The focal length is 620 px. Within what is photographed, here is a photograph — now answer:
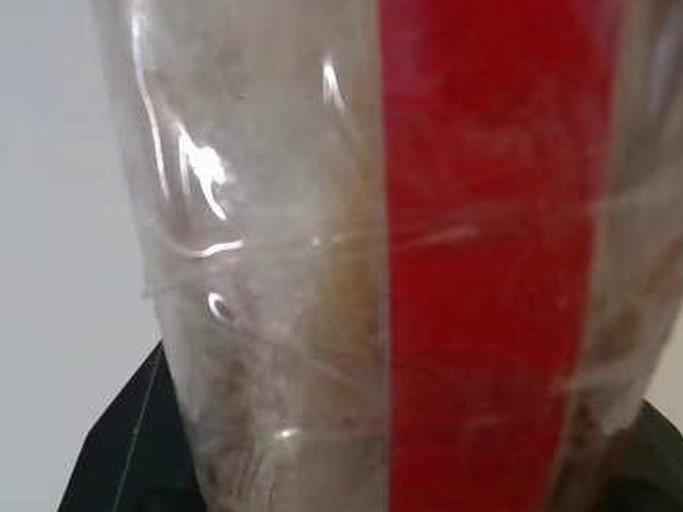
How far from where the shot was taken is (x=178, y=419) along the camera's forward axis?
6.5 cm

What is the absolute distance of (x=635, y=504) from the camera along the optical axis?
0.227 ft

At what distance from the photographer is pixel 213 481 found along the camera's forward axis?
0.064 meters

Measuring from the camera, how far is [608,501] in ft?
0.231

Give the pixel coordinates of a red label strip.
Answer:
(491, 226)

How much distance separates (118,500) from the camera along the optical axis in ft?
0.201

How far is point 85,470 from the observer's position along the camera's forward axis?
0.061 meters

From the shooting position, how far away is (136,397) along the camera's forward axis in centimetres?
6.8

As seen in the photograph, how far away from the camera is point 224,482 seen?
0.210 feet
